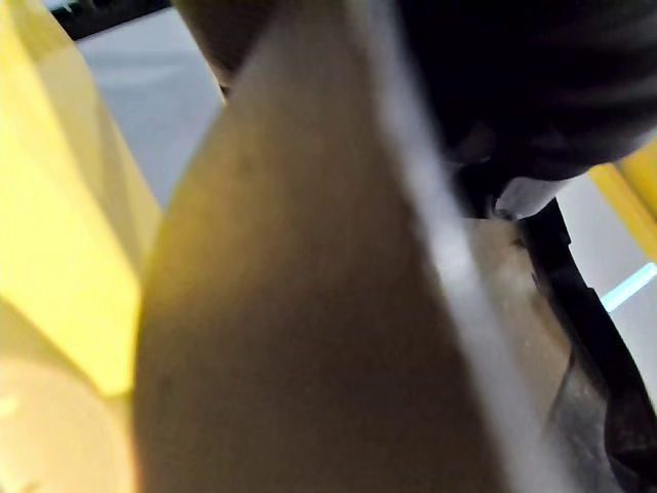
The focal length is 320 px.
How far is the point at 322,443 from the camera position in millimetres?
57

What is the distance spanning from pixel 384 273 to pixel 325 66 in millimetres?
42

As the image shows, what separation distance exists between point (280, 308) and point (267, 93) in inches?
2.01

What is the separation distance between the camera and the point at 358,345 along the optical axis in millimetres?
58

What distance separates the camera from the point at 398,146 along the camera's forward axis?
0.209 feet

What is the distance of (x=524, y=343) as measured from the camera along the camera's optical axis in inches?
3.44

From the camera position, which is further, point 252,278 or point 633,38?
point 252,278

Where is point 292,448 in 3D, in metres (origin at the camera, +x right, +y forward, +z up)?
(-0.009, 0.070, -0.040)

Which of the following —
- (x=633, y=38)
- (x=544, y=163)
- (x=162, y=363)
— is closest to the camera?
(x=633, y=38)

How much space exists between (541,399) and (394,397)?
0.06m

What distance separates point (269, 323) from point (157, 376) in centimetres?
4.9

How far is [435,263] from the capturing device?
0.06 meters

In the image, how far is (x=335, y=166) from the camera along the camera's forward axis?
6.5cm

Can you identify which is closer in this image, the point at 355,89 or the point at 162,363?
the point at 355,89

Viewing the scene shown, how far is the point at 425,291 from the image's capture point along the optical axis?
0.06 m

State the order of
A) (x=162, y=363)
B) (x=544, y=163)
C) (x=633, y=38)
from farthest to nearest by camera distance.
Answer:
(x=162, y=363) > (x=544, y=163) > (x=633, y=38)

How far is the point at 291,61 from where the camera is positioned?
0.214 ft

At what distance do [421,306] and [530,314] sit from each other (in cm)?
6.2

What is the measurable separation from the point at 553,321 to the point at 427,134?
0.09 meters

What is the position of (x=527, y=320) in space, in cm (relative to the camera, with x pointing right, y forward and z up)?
(5.8, 9.8, -1.7)

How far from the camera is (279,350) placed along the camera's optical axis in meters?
0.08

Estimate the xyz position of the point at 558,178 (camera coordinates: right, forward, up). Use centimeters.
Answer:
(5.0, 7.3, 2.0)
